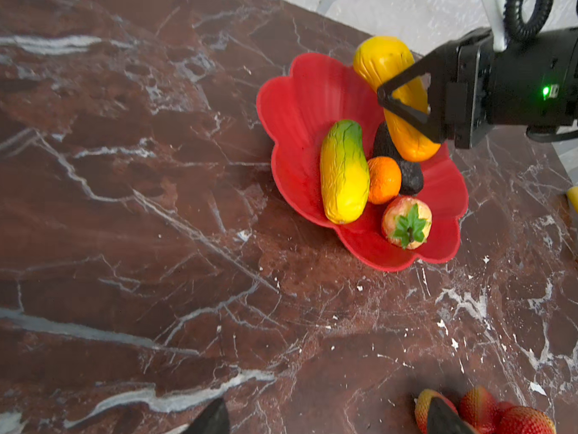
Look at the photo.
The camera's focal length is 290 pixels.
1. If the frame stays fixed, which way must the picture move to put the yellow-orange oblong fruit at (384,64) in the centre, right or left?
Left
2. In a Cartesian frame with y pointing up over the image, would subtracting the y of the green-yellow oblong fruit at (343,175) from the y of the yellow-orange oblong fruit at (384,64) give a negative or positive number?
Positive
